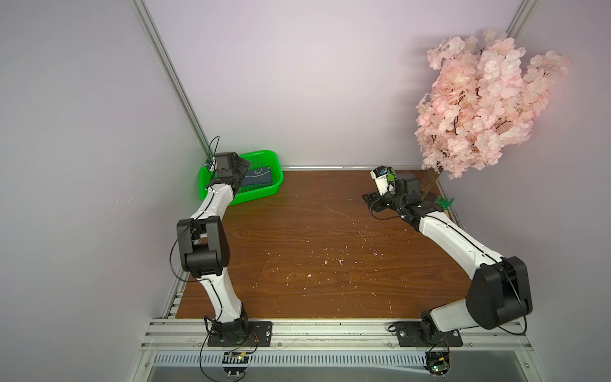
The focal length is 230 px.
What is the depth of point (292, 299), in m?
0.83
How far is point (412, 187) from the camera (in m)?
0.65
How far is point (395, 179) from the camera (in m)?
0.68
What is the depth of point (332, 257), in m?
0.92
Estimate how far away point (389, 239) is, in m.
0.97
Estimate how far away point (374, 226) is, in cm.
100.6
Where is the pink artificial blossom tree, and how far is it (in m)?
(466, 115), 0.689 m
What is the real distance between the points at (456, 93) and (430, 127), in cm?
12.5
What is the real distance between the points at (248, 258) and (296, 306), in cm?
26.7
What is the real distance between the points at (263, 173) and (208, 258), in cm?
66.1
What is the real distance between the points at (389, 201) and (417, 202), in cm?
9.3
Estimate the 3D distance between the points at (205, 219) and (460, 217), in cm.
108.8
